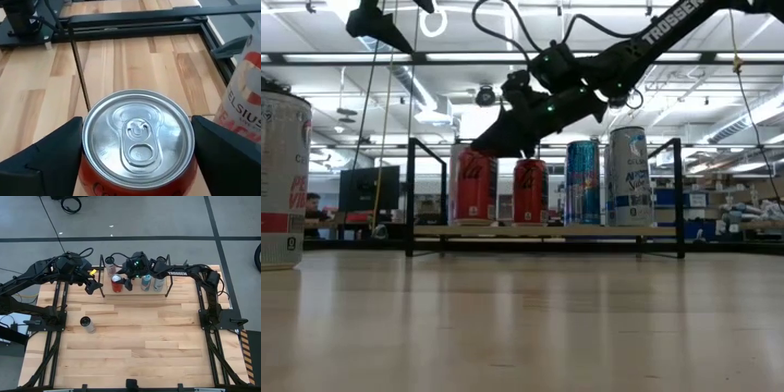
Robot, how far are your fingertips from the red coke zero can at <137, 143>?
1.4cm

